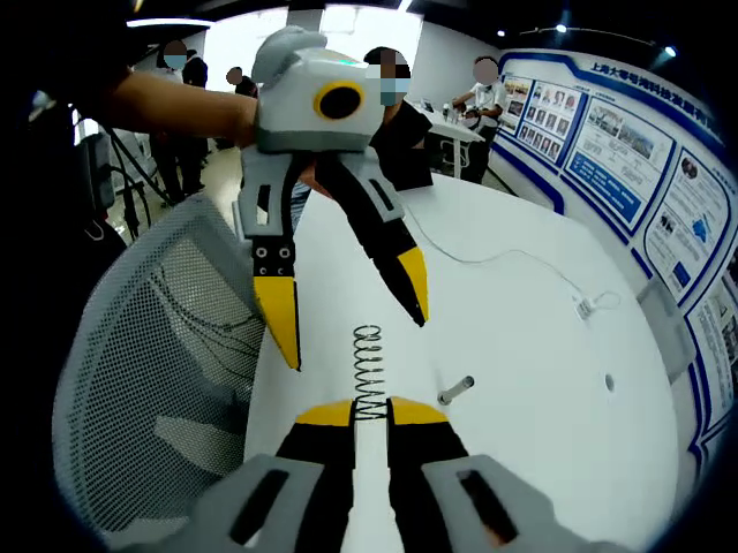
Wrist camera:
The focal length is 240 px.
The camera sees the pin at (457, 388) at a depth of 21 centimetres.
The spot at (280, 127) is at a depth of 11 centimetres.
The range from the camera to the spot at (479, 327) is 32 centimetres.
In this image, the depth of the spot at (349, 339) is roughly 28 centimetres.
In the real scene, the spot at (435, 96) and the pin at (457, 388) are separated by 461 centimetres, point to point.
The spot at (349, 398) lies at roughly 23 centimetres from the camera.
